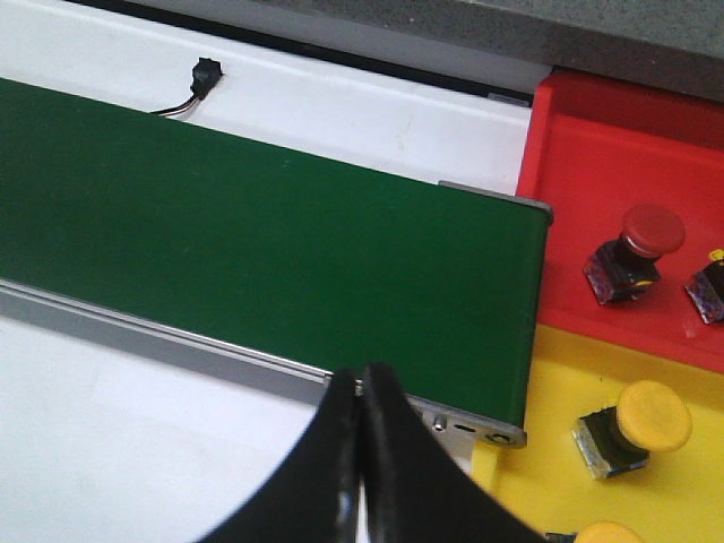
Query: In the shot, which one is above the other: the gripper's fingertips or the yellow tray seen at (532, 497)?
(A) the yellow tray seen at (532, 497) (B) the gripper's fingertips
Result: B
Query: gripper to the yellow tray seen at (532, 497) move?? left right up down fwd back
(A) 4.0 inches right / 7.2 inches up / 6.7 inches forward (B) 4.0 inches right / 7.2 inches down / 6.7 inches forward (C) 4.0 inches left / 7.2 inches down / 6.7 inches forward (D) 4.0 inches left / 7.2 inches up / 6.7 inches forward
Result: B
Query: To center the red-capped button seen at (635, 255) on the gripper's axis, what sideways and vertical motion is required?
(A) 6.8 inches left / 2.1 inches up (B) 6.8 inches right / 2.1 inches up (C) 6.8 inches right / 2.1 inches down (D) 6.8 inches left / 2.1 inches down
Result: C
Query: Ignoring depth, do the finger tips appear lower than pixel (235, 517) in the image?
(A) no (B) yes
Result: A
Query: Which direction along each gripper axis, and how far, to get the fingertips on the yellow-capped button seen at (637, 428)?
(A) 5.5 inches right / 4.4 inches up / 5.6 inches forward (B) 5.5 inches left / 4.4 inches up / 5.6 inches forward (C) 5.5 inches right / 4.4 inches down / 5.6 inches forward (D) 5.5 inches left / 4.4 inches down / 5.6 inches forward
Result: C
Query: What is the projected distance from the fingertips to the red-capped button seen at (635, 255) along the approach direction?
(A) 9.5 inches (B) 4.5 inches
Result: A
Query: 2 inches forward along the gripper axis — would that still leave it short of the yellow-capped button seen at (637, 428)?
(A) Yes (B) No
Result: A
